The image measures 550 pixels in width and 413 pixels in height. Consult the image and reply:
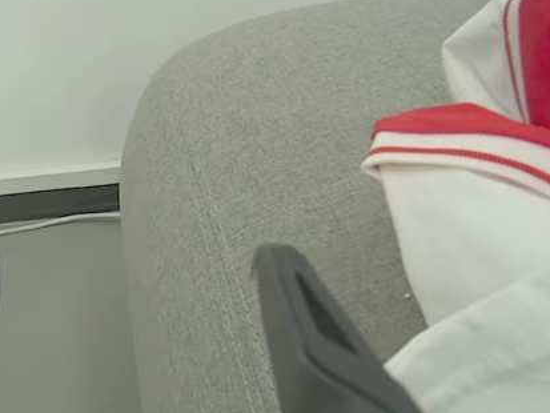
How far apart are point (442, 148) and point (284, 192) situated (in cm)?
9.2

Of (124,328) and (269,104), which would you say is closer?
(269,104)

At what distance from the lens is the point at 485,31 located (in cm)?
23.0

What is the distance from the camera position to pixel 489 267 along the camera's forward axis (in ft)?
0.547

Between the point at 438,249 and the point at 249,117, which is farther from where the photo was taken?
the point at 249,117

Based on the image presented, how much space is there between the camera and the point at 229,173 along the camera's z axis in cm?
29.0

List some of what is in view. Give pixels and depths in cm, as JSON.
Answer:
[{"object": "seat", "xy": [212, 137], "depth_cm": 31.7}]

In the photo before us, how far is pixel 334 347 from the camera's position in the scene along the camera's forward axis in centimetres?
9.1

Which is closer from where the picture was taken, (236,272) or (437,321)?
(437,321)

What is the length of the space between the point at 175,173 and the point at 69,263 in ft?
1.378

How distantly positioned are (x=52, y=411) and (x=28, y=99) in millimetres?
332

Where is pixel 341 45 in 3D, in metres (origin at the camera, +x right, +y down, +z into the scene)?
(0.032, -0.082, 0.355)

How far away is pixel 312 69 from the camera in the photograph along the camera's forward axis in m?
0.336

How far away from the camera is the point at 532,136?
18.3 centimetres

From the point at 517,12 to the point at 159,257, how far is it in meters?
0.168

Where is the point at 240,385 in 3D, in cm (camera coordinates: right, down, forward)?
(-1.1, 5.8, 21.6)

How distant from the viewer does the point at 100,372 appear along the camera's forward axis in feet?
1.901

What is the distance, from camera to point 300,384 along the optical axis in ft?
0.293
